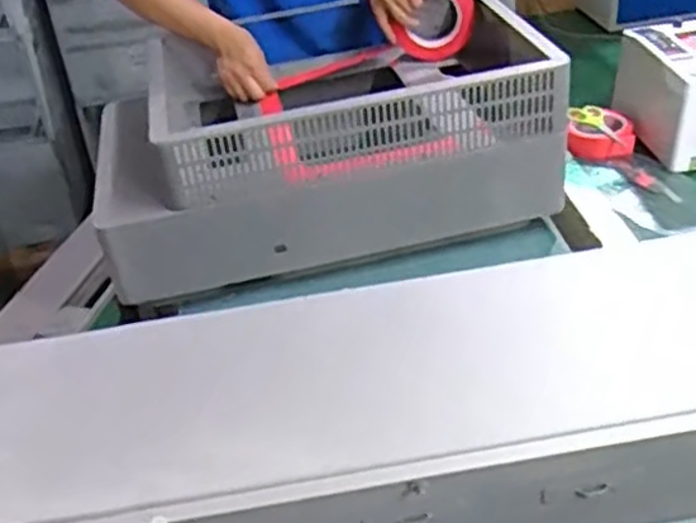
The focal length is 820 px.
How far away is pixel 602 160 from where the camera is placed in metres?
1.15

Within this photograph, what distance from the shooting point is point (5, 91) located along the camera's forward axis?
195.2 cm

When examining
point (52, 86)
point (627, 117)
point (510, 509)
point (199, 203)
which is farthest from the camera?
point (52, 86)

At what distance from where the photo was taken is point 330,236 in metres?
0.99

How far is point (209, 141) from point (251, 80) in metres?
0.24

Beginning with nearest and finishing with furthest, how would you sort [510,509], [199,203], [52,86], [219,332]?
[510,509] → [219,332] → [199,203] → [52,86]

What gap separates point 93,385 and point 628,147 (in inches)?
36.71

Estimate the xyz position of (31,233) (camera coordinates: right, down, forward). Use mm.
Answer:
(-855, -75, 2221)

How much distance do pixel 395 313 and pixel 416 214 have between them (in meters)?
0.63

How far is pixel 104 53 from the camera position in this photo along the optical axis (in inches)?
79.90

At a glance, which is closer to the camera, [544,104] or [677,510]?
[677,510]

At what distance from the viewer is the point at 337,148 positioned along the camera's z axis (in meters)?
0.94

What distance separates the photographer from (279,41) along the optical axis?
1.20m

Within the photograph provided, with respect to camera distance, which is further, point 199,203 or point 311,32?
point 311,32

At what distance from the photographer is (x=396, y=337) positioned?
0.38 meters

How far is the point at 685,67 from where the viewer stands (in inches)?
41.63

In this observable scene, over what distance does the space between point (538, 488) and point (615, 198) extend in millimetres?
830

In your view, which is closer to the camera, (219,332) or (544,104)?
(219,332)

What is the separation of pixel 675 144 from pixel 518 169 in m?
0.26

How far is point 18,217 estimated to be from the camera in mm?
2176

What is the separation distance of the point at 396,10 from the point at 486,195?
31.6 cm

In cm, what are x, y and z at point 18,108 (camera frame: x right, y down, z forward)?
(-79.0, -36.7, 196.8)

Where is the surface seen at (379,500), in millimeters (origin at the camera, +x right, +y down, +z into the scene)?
(12, 96, 334)
